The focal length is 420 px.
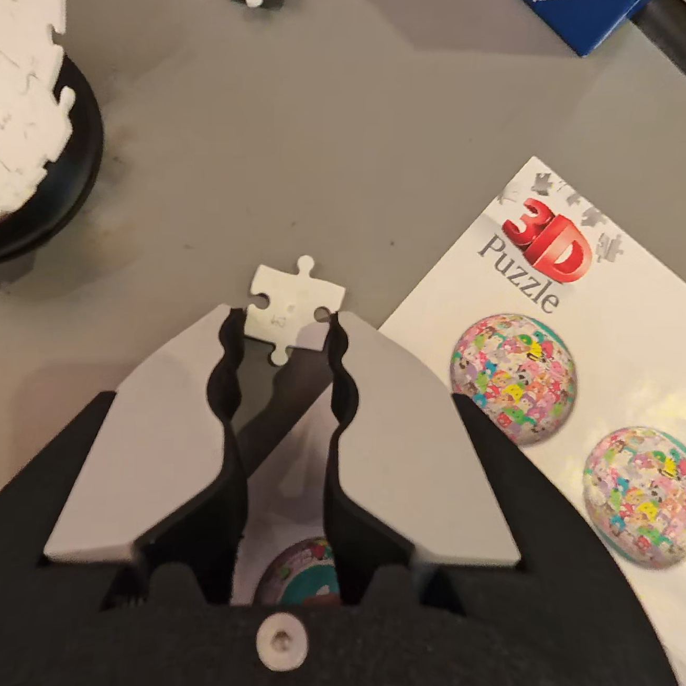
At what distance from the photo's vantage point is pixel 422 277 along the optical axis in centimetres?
15.5

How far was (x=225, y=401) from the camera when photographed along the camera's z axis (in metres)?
0.096

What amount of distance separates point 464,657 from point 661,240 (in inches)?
6.90

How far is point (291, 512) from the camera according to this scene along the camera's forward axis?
13.5 cm

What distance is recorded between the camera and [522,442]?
0.153 metres

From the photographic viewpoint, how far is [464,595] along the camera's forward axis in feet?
0.196

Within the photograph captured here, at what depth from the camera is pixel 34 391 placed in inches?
4.97

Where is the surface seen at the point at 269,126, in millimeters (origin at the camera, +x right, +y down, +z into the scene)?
(-28, -79, 153)

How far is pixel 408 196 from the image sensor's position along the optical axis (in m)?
0.159

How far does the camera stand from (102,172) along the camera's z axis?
14.0 centimetres

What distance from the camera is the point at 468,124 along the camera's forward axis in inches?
6.56

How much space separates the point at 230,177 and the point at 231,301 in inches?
1.77

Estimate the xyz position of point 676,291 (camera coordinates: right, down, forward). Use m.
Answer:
(0.118, -0.019, 0.171)

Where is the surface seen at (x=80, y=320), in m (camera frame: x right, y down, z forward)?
(-0.089, -0.008, 0.132)
